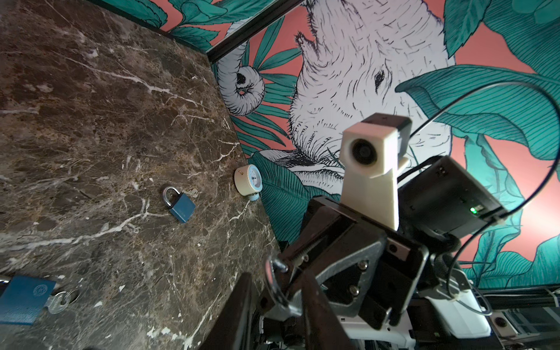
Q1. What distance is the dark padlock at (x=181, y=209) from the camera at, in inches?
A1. 15.2

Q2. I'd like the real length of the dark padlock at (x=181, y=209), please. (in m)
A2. 0.072

